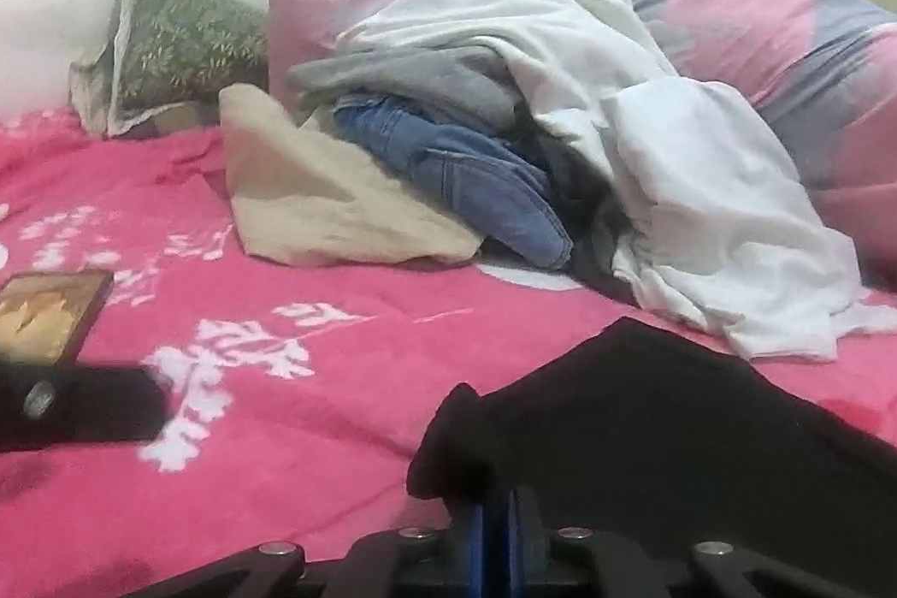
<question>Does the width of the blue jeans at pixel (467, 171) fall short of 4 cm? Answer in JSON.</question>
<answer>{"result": false}</answer>
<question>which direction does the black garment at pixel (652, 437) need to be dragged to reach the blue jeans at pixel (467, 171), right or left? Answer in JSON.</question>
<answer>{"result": "left"}</answer>
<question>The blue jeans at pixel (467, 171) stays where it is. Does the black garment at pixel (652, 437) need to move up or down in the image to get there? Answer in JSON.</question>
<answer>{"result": "up"}</answer>
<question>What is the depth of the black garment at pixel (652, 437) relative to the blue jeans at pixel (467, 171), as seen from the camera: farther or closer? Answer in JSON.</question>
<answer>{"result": "closer"}</answer>
